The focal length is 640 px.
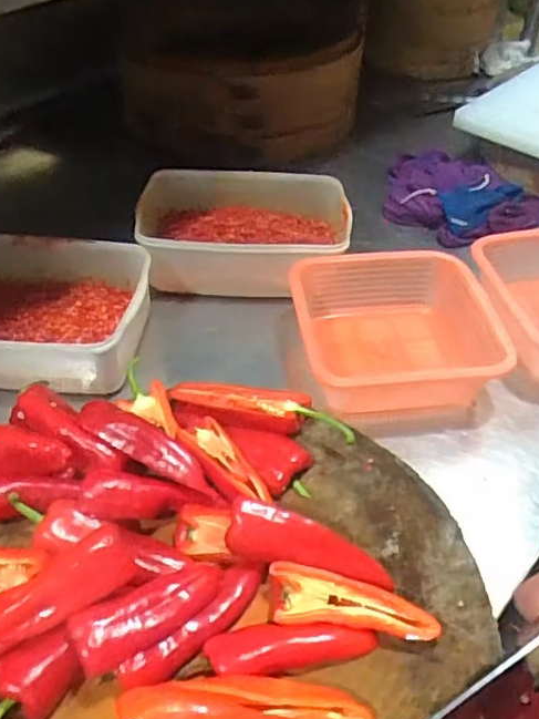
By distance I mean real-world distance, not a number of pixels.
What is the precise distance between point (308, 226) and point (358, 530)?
50.8 cm

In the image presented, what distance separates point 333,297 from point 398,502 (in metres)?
0.33

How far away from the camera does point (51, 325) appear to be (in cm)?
74.2

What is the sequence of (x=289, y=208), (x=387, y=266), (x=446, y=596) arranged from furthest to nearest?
(x=289, y=208) > (x=387, y=266) > (x=446, y=596)

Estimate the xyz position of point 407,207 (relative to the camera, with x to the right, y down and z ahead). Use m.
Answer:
(0.205, -0.225, 0.953)

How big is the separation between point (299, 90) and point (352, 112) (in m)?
0.12

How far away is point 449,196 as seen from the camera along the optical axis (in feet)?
3.08

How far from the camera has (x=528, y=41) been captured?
136.6 cm

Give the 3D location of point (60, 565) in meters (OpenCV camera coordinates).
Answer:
(-0.145, 0.142, 0.440)

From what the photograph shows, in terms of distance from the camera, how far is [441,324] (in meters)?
0.78

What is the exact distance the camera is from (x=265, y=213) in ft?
2.96

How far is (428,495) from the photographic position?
523 millimetres

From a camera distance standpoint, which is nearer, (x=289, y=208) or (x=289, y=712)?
(x=289, y=712)

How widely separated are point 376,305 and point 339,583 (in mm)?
415

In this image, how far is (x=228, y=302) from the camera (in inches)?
32.22

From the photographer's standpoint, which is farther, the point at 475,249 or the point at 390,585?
the point at 475,249

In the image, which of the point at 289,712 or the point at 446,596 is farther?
the point at 446,596

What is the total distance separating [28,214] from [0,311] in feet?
1.79

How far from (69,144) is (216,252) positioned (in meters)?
0.56

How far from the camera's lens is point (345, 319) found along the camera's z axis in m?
0.79

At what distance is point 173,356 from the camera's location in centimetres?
77.6

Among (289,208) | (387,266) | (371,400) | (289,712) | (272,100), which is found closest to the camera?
(289,712)

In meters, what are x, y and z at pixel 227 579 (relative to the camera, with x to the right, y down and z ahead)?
(-0.031, 0.164, 0.473)
